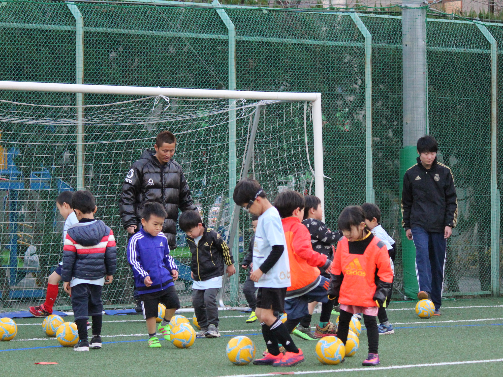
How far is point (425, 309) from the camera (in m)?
17.469
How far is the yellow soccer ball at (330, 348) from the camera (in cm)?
1093.0
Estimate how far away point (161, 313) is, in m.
17.203
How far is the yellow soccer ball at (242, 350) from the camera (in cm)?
1105.5
